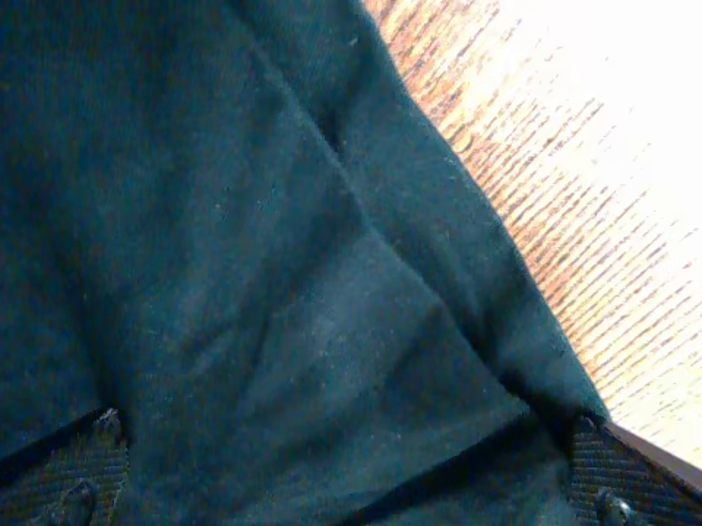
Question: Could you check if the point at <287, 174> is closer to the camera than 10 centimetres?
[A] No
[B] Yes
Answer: [B] Yes

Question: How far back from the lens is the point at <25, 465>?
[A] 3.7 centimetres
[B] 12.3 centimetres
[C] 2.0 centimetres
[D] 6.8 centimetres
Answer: [D] 6.8 centimetres

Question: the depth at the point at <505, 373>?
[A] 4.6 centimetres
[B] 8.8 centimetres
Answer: [B] 8.8 centimetres

